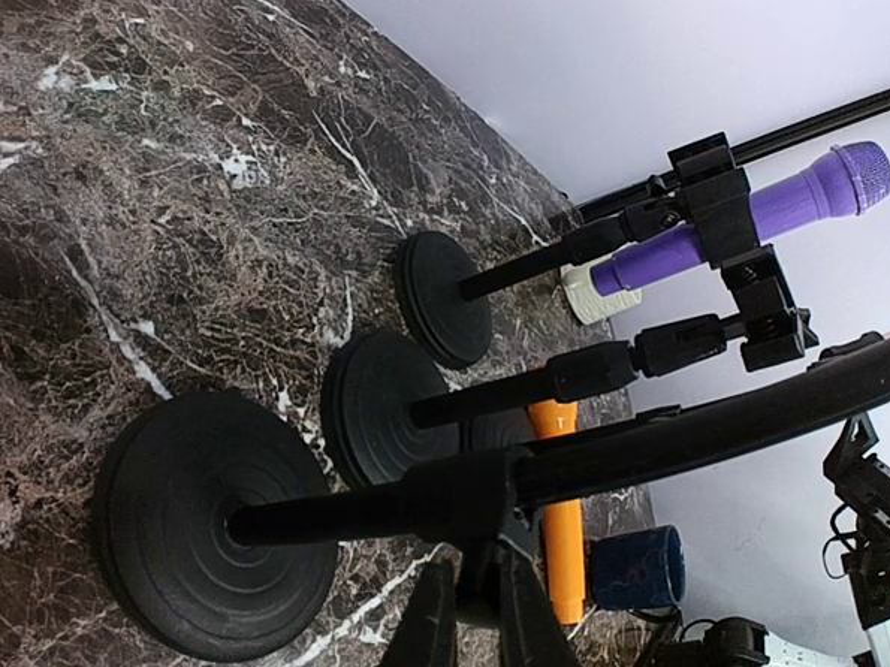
Which side of the orange microphone at <554, 419> do I put my fingers on to slide it farther from the gripper, left or right, in the camera view?
left

Camera's view: is rightward or leftward the way to push the orange microphone at <554, 419> so it ends up touching the purple microphone at <853, 177>?
rightward

Would the orange microphone at <554, 419> lead if the orange microphone at <554, 419> and the purple microphone at <853, 177> got reeled in toward the camera together?
no

Would the horizontal pixel coordinate of the centre be smaller than that of the purple microphone at <853, 177>?
yes

